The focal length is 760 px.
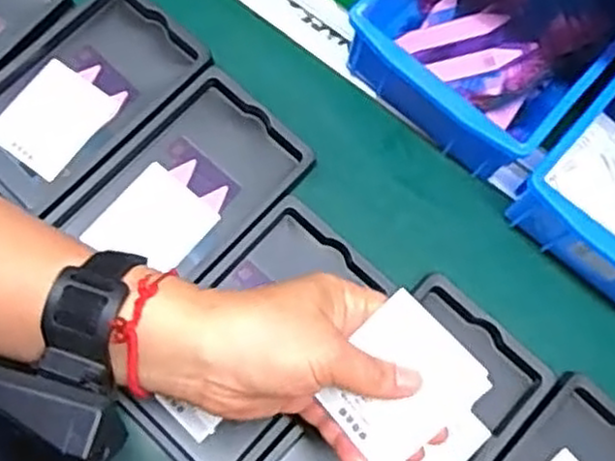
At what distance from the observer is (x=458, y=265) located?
0.48m

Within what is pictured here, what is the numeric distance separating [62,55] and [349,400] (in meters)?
0.29

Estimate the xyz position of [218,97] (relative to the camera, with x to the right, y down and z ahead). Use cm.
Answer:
(-5.9, -8.7, 49.3)

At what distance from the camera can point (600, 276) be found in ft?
1.53

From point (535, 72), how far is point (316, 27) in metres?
0.14

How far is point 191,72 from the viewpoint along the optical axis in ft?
1.59

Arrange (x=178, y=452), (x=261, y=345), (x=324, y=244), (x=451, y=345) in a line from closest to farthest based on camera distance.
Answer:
1. (x=261, y=345)
2. (x=451, y=345)
3. (x=178, y=452)
4. (x=324, y=244)

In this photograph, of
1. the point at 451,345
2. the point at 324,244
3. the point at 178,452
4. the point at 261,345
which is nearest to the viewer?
the point at 261,345

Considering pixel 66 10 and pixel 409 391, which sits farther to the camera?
pixel 66 10

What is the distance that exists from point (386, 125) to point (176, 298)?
216 mm

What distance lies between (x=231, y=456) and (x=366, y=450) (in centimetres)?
9.1

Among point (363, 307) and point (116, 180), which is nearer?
point (363, 307)

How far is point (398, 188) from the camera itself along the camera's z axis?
491 mm

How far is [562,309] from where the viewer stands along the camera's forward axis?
48.2 cm

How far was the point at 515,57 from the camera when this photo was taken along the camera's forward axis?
49.5 cm

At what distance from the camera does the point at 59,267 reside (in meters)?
0.36

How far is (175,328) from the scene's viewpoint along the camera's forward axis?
13.46 inches

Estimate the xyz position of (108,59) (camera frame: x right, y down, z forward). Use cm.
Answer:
(-13.2, -11.4, 49.3)

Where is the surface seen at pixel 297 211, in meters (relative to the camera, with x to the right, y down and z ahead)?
(-0.007, -0.012, 0.465)

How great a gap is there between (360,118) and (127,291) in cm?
21.9

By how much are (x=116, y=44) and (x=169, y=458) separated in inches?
10.53

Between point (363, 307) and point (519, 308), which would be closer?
point (363, 307)

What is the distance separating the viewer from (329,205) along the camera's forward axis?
48.6 cm
